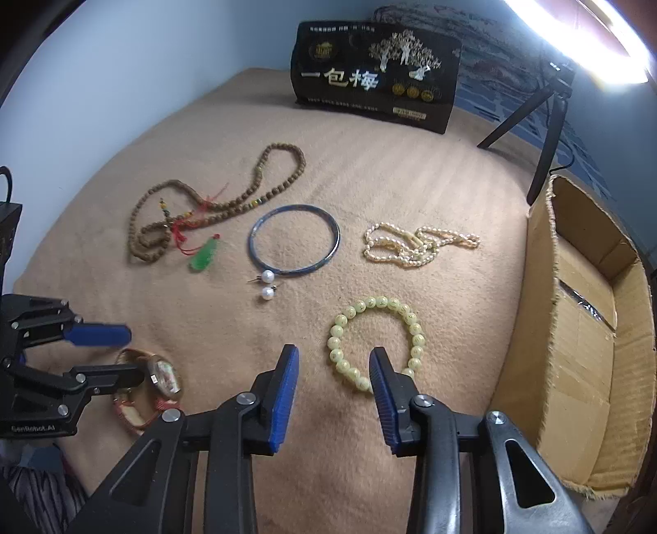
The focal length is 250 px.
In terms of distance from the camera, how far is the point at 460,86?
50.6cm

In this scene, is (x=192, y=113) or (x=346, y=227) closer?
(x=346, y=227)

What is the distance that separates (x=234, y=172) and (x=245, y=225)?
87 millimetres

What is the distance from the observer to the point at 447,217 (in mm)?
203

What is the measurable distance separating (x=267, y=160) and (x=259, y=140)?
0.056m

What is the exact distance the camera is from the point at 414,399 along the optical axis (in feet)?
0.255

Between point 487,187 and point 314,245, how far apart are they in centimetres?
21.0

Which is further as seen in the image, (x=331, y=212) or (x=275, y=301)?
(x=331, y=212)

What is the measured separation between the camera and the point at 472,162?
256mm

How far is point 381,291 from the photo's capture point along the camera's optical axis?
0.168 meters

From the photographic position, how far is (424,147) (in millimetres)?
265

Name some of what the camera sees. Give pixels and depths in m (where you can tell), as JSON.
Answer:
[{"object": "pale yellow bead bracelet", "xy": [376, 304]}, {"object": "black printed package", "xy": [376, 76], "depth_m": 0.252}, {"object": "open cardboard box", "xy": [591, 329]}, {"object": "pearl strand", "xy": [415, 245]}, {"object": "ring light tripod", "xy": [554, 133]}, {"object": "blue bangle", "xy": [329, 251]}]

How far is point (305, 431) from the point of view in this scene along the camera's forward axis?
0.414ft

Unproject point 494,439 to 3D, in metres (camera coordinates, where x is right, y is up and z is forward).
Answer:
(0.049, -0.046, 0.053)

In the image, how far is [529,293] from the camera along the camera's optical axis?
0.140 m

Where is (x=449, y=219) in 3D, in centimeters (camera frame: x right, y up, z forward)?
(10.6, 5.8, 20.2)

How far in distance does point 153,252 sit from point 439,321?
9.60 inches
